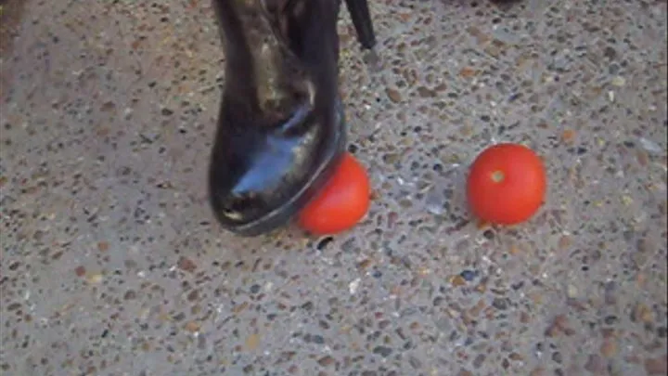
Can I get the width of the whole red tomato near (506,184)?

approx. 0.06 m

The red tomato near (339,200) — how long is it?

approx. 0.07 m

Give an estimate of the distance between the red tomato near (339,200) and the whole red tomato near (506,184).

approx. 0.13 m

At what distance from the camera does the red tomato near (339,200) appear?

approx. 1.38 m

